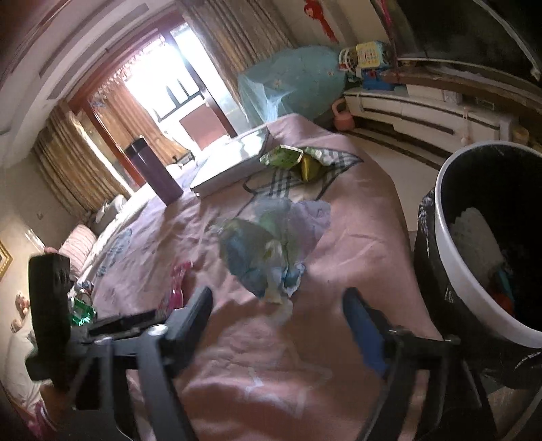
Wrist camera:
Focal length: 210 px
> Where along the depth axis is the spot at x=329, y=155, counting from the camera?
26.9 cm
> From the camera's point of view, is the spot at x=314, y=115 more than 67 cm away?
Yes
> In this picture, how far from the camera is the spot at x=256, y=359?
13.5 cm
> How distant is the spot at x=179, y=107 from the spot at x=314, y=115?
288.4 cm
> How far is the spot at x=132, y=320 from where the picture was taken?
18.3 cm
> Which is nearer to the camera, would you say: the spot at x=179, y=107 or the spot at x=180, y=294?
The spot at x=180, y=294
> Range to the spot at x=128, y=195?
209.9 cm
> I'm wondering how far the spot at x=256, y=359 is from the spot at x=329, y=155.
25.7 cm
